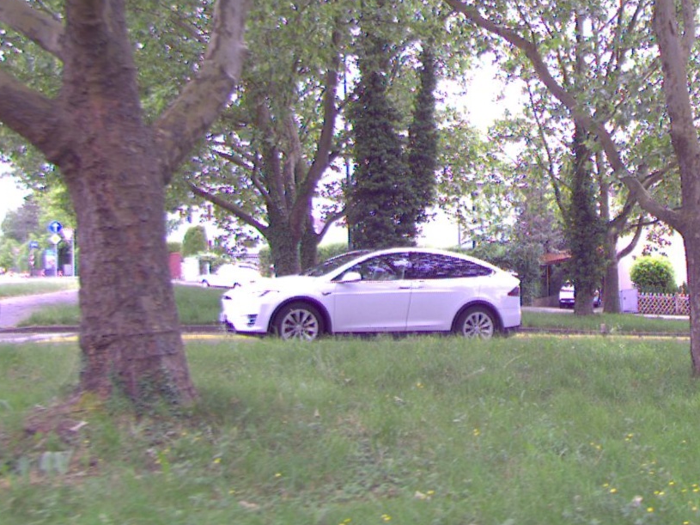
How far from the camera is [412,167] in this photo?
99.6 feet

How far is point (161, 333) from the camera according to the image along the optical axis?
6.60 m

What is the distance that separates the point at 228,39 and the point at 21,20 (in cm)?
152

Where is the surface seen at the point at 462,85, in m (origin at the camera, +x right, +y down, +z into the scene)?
(4.76, -7.18, 35.47)

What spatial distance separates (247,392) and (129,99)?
7.51 ft

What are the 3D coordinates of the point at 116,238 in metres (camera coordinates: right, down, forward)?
(-1.61, -0.17, 6.51)

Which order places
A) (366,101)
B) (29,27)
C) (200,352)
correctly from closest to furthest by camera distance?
(29,27) → (200,352) → (366,101)

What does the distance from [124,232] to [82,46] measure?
127 cm

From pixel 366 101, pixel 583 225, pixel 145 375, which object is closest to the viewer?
pixel 145 375

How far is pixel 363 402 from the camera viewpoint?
733 centimetres

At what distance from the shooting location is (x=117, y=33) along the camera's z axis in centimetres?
666

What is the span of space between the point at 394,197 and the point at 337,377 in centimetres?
2069

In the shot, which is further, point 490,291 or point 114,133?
point 490,291

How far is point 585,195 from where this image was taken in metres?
26.0

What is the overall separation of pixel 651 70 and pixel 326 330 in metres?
6.31

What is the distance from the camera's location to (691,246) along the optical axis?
981cm

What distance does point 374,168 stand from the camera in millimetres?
28892

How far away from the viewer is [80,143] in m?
6.50

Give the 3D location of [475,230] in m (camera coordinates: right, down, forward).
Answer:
(7.23, -1.74, 48.44)

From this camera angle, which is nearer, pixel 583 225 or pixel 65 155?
pixel 65 155

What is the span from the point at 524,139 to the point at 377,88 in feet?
35.9

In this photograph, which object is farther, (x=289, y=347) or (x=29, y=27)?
(x=289, y=347)

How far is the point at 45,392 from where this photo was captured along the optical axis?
22.6ft
